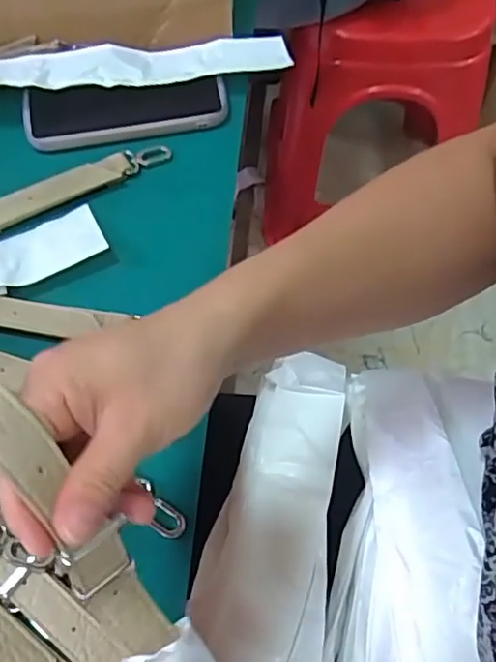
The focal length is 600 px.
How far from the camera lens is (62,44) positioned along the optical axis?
574 mm

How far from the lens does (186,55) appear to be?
1.885 feet

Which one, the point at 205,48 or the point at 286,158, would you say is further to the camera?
the point at 286,158

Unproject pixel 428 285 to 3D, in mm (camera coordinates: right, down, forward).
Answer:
(95, -22, 329)

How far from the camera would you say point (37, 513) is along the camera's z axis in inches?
8.67

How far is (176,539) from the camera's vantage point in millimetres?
356

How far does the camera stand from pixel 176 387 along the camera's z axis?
24.4 centimetres

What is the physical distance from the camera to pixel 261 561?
45.4cm

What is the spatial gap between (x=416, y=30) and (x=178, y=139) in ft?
2.112

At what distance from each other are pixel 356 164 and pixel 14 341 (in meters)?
1.350

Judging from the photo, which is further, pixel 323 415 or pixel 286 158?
pixel 286 158

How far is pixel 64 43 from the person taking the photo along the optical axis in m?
0.574

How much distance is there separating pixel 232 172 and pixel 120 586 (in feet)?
1.207

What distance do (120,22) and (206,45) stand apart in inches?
3.41

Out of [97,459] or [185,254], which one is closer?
[97,459]

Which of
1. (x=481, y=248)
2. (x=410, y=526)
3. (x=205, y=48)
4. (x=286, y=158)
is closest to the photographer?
(x=481, y=248)

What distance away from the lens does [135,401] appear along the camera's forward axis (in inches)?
9.40

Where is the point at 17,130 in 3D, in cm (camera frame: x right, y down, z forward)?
(-20.2, -17.1, 54.1)

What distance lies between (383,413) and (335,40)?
0.746 metres

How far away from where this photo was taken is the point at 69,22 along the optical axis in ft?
1.931

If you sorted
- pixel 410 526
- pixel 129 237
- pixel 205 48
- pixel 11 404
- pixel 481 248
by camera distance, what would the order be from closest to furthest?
pixel 11 404
pixel 481 248
pixel 410 526
pixel 129 237
pixel 205 48

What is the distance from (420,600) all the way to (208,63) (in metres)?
0.471

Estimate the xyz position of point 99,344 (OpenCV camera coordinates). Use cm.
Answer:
(-6.2, 0.6, 24.6)
